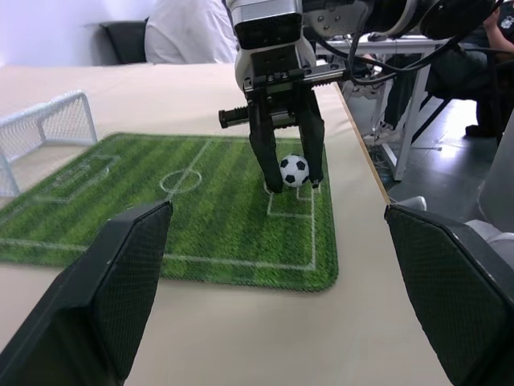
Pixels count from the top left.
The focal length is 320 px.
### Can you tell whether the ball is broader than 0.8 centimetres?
Yes

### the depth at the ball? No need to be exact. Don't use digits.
Twenty-three centimetres

